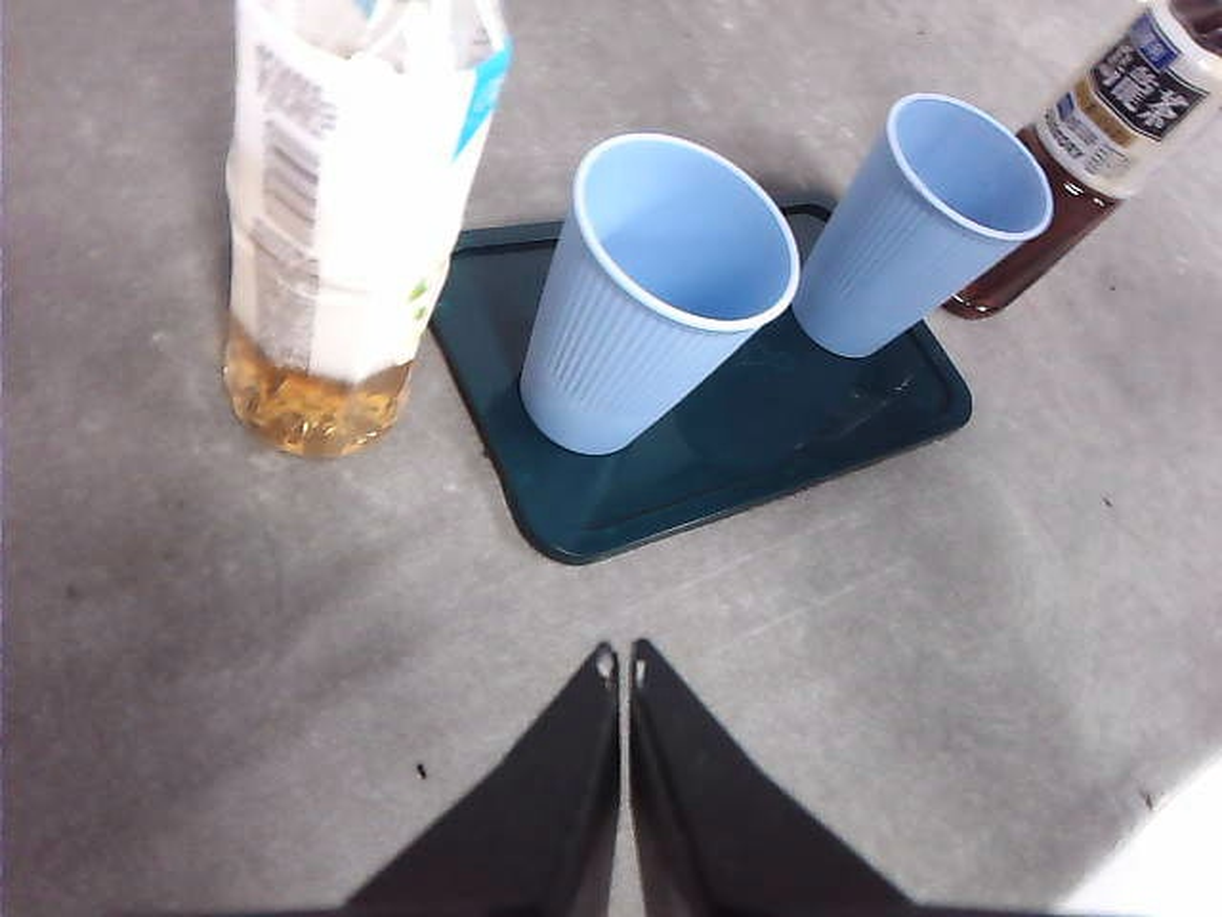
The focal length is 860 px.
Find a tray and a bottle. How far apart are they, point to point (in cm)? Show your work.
Tray: at (791, 415), depth: about 42.6 cm
Bottle: at (1138, 104), depth: about 39.2 cm
Difference across the image: about 20.4 cm
Depth difference = 42.6 - 39.2 = 3.4 cm
Straight-line distance = sqrt(difference across the image^2 + depth difference^2) = sqrt(20.4^2 + 3.4^2) = 20.7 cm
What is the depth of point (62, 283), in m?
0.327
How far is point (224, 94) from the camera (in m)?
0.399
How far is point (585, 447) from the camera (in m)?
0.364
